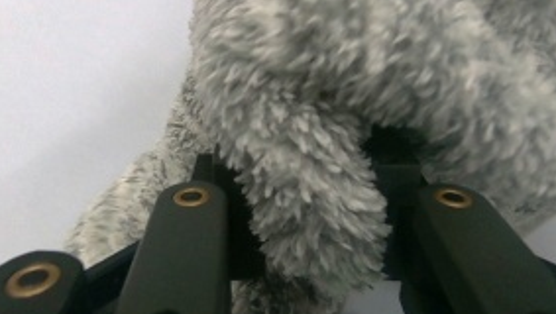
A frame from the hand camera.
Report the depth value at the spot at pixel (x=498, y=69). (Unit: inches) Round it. ~3in
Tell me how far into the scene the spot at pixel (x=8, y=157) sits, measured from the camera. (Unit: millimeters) ~192mm
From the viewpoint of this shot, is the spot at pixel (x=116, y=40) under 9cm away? no
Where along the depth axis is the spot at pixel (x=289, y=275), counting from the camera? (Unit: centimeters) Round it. ~9cm
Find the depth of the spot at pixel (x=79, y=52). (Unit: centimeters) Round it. ~22cm
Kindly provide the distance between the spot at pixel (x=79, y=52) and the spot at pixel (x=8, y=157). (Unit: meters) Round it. ~0.06m
